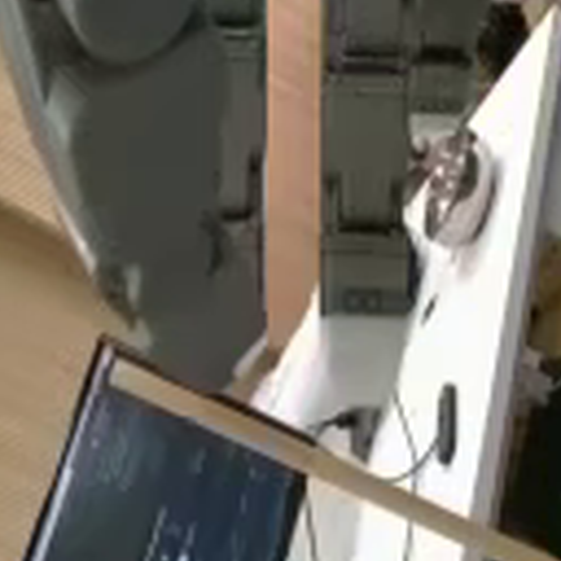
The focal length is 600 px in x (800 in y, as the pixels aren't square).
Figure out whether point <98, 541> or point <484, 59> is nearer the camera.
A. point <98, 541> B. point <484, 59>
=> A.
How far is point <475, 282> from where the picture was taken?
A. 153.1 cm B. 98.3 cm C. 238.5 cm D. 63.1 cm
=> D.
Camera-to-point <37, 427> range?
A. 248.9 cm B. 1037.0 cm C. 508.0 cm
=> A.
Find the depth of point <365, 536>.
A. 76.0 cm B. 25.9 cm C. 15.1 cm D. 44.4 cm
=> A.
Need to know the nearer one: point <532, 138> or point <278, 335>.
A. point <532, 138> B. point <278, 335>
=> A.
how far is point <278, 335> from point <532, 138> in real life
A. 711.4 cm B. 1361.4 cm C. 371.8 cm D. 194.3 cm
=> D.
